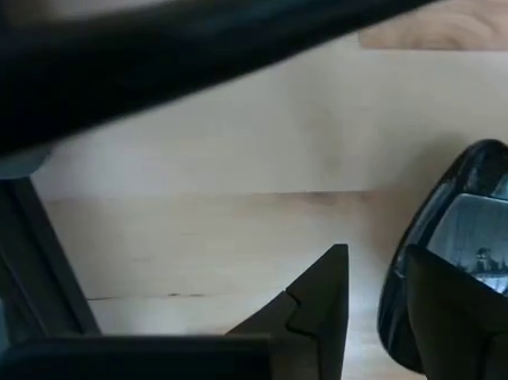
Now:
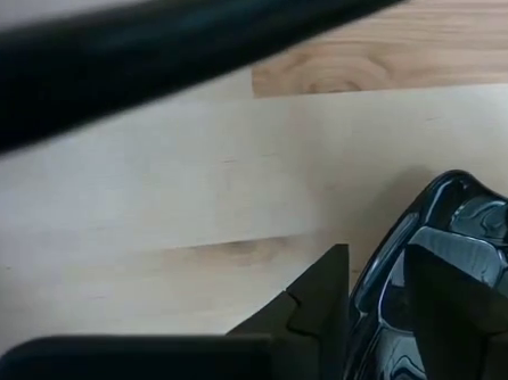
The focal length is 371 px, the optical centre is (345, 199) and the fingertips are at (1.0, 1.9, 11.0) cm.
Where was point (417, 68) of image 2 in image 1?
out of view
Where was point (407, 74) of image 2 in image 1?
out of view
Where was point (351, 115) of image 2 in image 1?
[447, 74]
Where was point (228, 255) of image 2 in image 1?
[307, 204]
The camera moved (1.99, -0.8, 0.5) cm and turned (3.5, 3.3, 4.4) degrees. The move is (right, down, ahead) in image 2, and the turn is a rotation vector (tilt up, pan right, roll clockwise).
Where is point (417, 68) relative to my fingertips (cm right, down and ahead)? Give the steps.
Same point in image 1: out of view, so can't triangulate
Depth: about 10.8 cm
Right of the camera = (x - centre x) * depth / focal length = (417 - 345) * 10.8 / 371 = 2.1 cm
Down from the camera = (y - centre y) * depth / focal length = (68 - 199) * 10.8 / 371 = -3.8 cm
From the fingertips = (right, down, depth) - fingertips = (2.1, -3.8, 10.8) - (1.0, 1.9, 11.0) = (1.1, -5.7, -0.2) cm
Between the fingers? no
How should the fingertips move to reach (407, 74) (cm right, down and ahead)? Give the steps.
Same point in image 1: out of view, so can't triangulate
Depth: about 10.8 cm
Right of the camera = (x - centre x) * depth / focal length = (407 - 345) * 10.8 / 371 = 1.8 cm
Down from the camera = (y - centre y) * depth / focal length = (74 - 199) * 10.8 / 371 = -3.6 cm
From the fingertips = (right, down, depth) - fingertips = (1.8, -3.6, 10.8) - (1.0, 1.9, 11.0) = (0.8, -5.5, -0.2) cm
Between the fingers? no
